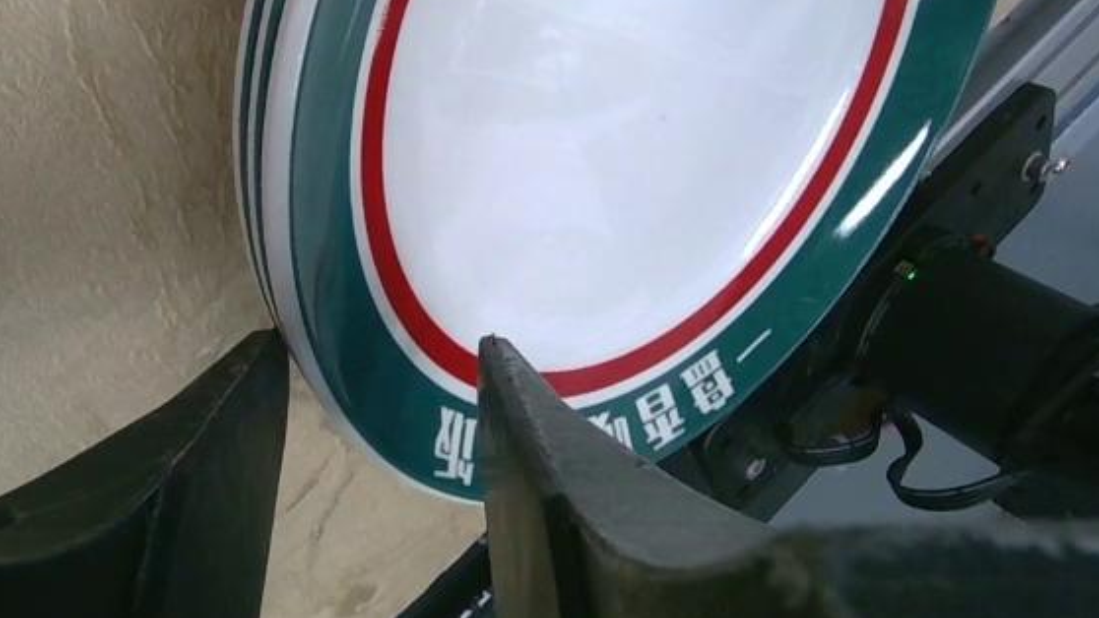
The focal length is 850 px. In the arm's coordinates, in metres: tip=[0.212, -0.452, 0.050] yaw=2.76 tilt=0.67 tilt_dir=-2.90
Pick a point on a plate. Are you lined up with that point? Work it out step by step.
Plate: at (643, 48)
Spot straight below the gripper: (365, 330)
Offset right in the image: about 0.079 m
Offset up in the image: about 0.036 m
Image right, in the arm's axes = (cos(yaw), sin(yaw)) = (cos(2.76), sin(2.76)) = (-0.928, 0.372)
Image up, in the arm's axes = (-sin(yaw), cos(yaw)) = (-0.372, -0.928)
Move = offset right * image right + offset up * image up = 0.079 * (-0.928, 0.372) + 0.036 * (-0.372, -0.928) = (-0.087, -0.004) m
Goal = tip + move = (0.212, -0.452) + (-0.087, -0.004) = (0.125, -0.456) m
Distance to move = sqrt((-0.087)^2 + (-0.004)^2) = 0.087 m
Lined up (within 0.02 m)? 0.087 >= 0.02, so no
